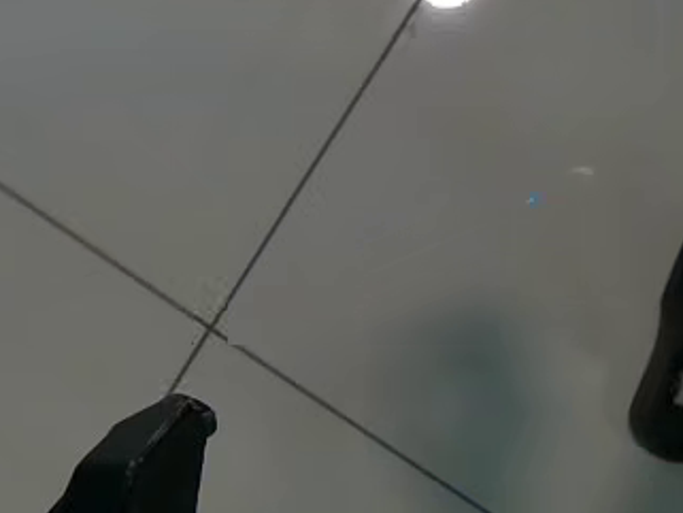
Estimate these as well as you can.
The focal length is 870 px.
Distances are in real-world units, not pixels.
Query: Tell me how far it is between pixel (543, 499) and pixel (628, 471). Tell me briefly.
Result: The estimated distance from pixel (628, 471) to pixel (543, 499) is 6.1 cm.
Query: How far from the camera would you say pixel (201, 128) is? Tell me briefly.
Result: The range from the camera to pixel (201, 128) is 59.2 cm.
Query: Need depth of pixel (279, 179) from the camera. Tell me briefly.
Result: Looking through the camera, pixel (279, 179) is about 59.0 cm away.
Query: What distance separates pixel (537, 267) from the camera? Tell me briefly.
Result: The depth of pixel (537, 267) is 57.7 cm.
Query: Please estimate how far pixel (201, 128) lies from pixel (537, 267). Answer in a sentence.
Result: A straight line from pixel (201, 128) to pixel (537, 267) would be 24.4 cm long.
